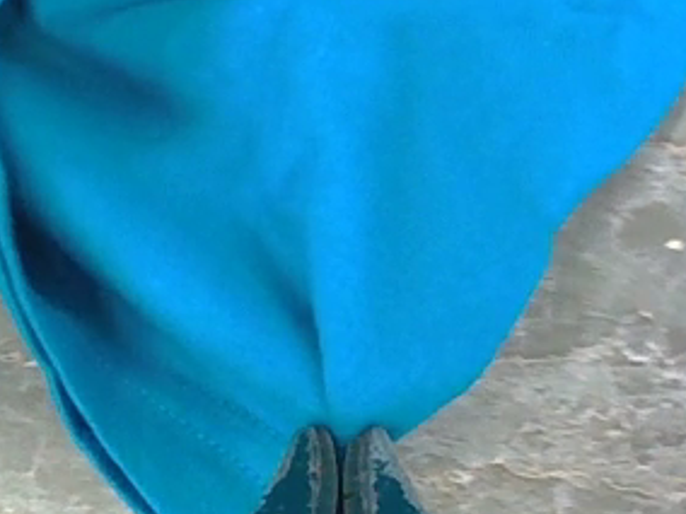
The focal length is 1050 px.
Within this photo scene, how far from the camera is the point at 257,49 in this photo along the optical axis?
0.191m

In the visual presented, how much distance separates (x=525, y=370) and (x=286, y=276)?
0.238 ft

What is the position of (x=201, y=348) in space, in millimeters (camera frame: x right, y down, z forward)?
(-23, 15, 173)

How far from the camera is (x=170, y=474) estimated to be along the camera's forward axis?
0.578 ft

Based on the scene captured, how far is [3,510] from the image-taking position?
0.726 feet

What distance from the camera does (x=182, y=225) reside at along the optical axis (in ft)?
0.590

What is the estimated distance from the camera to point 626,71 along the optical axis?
8.60 inches

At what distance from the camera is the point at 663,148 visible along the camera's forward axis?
0.758ft

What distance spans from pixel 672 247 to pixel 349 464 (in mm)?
126

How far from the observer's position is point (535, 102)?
0.676ft

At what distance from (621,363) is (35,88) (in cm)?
13.2

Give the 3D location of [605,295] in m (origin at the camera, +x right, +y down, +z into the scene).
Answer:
(0.057, 0.009, 0.227)

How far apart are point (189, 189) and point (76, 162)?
0.069 feet

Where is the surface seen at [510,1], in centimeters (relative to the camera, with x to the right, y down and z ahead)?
(3.4, -5.1, 21.3)

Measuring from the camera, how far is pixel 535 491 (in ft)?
0.726

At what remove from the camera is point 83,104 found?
19.4cm
